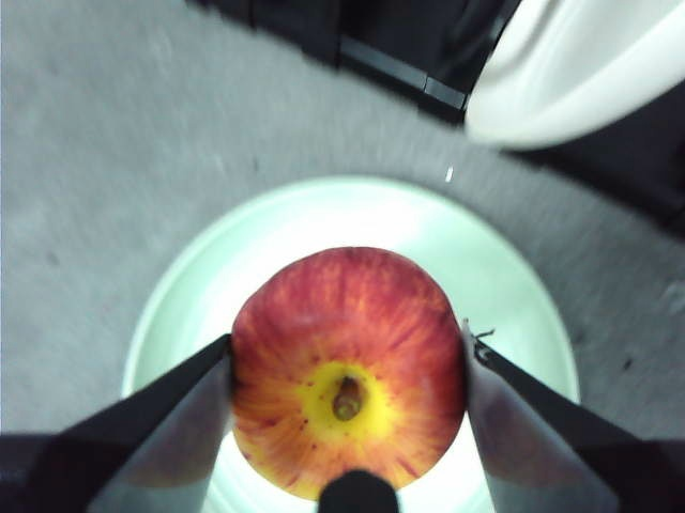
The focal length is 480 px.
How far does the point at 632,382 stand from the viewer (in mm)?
234

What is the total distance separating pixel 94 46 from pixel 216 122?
0.320 ft

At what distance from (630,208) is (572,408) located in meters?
0.198

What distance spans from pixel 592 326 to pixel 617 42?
155mm

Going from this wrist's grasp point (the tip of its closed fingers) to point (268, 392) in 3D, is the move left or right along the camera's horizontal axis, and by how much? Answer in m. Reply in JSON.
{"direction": "left", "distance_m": 0.020}

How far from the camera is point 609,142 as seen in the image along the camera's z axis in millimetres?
254

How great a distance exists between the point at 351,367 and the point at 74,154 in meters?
0.245

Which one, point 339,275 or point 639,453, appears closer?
point 639,453

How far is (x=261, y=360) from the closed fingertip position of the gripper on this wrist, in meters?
0.028

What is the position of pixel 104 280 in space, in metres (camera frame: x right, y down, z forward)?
(-0.133, 0.014, 0.261)

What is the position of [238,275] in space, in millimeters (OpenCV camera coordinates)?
(-58, 10, 247)

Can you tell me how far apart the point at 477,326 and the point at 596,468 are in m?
0.171

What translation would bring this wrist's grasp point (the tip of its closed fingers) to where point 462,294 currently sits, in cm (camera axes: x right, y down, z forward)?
(5.7, -0.6, 11.1)

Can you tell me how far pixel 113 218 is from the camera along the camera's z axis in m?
0.269

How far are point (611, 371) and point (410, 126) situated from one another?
16.4 centimetres

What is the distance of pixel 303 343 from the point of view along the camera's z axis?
113mm

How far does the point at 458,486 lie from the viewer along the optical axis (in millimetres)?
224

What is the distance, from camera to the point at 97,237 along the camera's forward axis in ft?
0.875

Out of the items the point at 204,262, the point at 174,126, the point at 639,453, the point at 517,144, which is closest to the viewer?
the point at 639,453

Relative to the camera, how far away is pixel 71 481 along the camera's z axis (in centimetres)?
6.3

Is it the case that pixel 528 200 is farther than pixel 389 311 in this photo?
Yes

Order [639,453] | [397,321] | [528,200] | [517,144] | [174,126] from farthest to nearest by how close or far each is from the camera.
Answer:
[174,126] → [528,200] → [517,144] → [397,321] → [639,453]

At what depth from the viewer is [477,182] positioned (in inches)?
10.34

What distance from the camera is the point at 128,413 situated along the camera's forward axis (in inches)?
3.40

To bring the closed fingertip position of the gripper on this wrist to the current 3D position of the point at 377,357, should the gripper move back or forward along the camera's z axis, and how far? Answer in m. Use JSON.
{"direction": "back", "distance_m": 0.020}

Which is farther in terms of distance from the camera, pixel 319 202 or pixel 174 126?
pixel 174 126

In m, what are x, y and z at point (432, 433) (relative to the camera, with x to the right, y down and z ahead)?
(0.020, 0.043, 0.116)
